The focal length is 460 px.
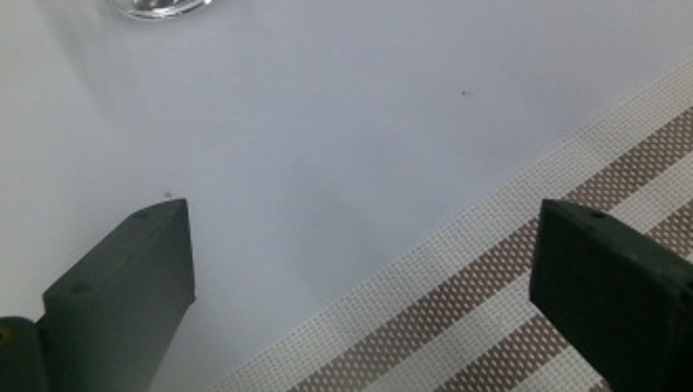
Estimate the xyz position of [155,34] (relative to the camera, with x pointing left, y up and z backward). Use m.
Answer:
(0.083, 0.070, -0.192)

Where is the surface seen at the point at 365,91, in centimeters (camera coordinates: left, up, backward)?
(-0.7, 4.0, -17.3)

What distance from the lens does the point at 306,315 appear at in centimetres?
14.3

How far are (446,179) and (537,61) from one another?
6.0 cm

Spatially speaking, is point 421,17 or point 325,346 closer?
point 325,346

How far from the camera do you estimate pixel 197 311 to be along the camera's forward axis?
0.476ft

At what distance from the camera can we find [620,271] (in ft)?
0.24

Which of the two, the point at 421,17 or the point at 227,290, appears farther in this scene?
the point at 421,17

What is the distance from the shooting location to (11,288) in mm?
152

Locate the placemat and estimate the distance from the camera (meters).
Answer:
(463,330), 0.138 meters

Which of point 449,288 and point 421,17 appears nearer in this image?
point 449,288

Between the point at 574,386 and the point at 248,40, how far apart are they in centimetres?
16.8

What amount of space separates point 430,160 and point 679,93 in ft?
0.29

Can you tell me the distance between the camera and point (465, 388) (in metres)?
0.13

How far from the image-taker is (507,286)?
143 mm

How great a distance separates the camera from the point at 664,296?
0.07 metres

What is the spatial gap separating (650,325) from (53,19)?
0.24 metres

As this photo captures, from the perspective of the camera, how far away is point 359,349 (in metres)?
0.14
